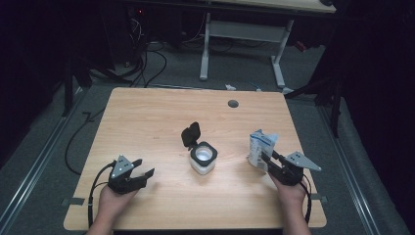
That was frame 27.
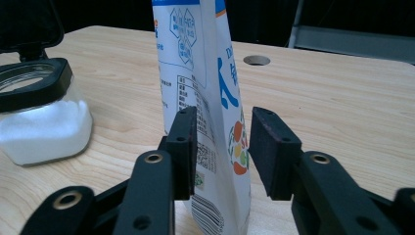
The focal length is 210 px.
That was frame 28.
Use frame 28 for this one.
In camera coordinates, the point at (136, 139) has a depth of 23.8 cm.
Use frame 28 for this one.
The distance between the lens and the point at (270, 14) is 153.3 cm.
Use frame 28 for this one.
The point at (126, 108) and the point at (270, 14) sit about 155.3 cm from each other.
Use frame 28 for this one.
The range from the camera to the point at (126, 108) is 28.9 cm.
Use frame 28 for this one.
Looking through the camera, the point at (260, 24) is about 147.1 cm away.
